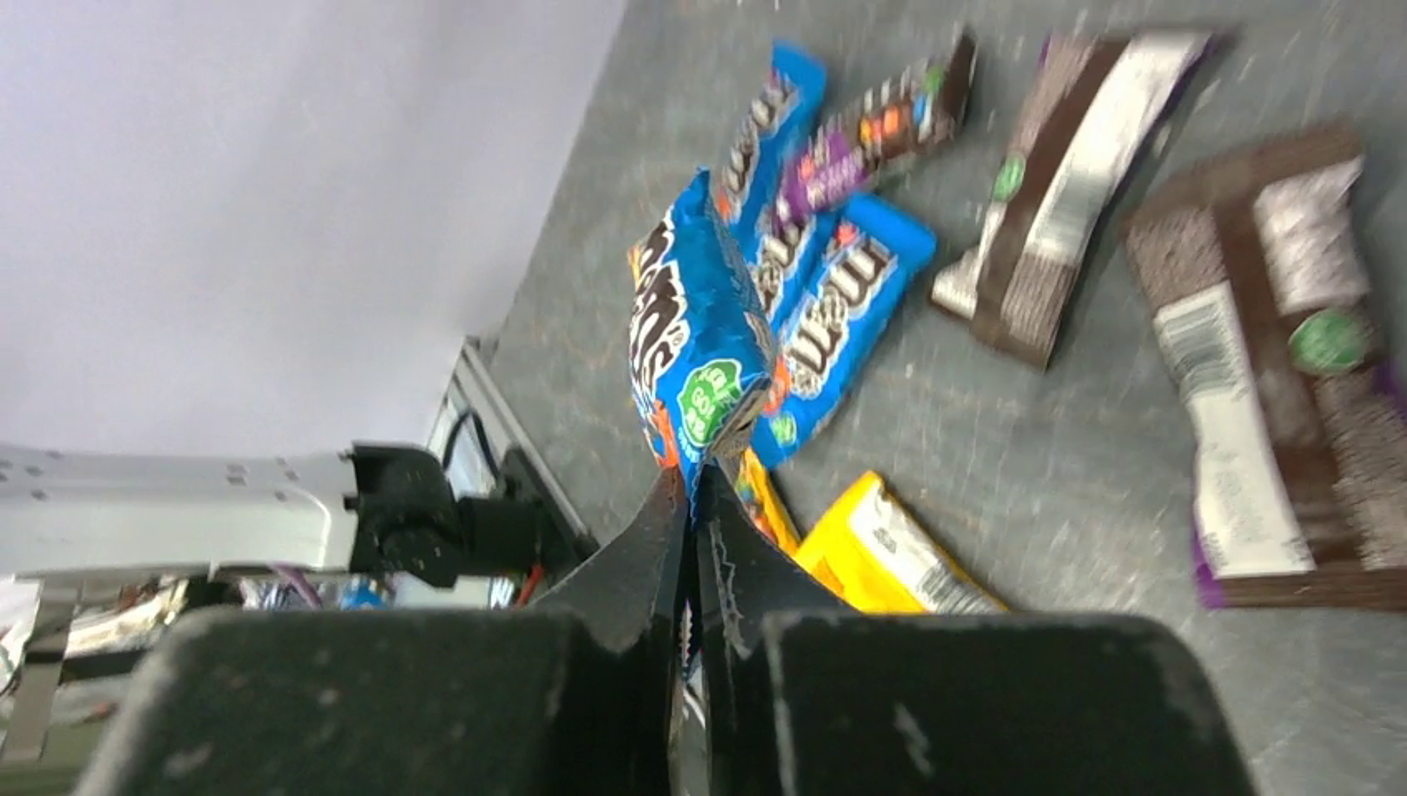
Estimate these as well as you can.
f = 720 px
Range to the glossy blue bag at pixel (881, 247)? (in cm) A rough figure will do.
Roughly 32 centimetres from the viewpoint.
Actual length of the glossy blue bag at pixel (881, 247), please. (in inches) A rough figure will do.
I'd say 5 inches.
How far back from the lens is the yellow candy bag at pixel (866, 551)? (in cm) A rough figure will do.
Around 30 centimetres.
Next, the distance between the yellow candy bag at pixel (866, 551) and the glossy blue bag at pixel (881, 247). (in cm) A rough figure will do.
Around 13 centimetres, point to point.
